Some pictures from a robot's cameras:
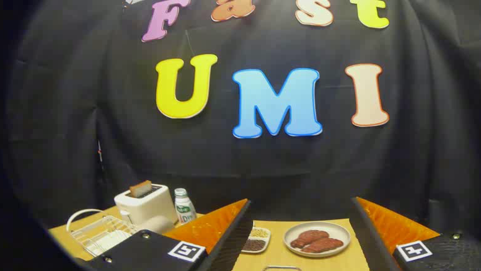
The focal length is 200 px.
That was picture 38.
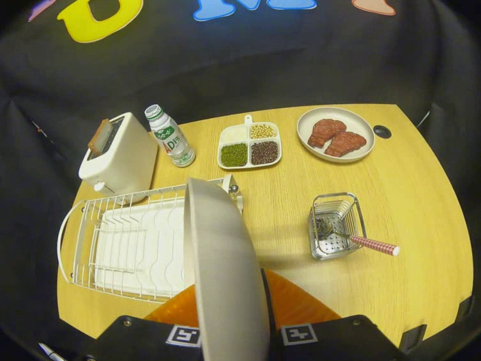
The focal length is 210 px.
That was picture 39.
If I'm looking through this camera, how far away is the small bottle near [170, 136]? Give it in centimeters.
43.7
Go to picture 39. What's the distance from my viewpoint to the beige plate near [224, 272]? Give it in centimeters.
7.6
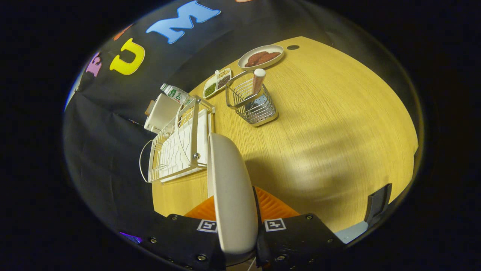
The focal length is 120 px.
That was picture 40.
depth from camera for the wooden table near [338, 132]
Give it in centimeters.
17.5
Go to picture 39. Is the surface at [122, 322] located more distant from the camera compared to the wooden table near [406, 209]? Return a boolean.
False
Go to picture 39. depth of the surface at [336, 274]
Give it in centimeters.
30.6
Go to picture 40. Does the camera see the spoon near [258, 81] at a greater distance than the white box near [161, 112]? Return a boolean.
False
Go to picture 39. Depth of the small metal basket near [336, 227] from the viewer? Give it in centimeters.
34.2
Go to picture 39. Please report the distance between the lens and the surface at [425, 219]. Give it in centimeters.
31.0
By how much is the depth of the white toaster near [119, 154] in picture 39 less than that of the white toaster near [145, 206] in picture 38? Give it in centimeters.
12.9
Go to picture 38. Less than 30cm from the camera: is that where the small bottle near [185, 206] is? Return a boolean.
False
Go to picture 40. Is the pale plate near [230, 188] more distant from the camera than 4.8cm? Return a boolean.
True
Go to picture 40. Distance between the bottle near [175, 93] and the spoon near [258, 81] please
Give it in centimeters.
45.3
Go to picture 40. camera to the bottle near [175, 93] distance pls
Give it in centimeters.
43.1
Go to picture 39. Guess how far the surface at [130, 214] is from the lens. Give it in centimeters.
46.5
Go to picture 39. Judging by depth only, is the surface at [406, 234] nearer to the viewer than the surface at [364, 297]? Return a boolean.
False
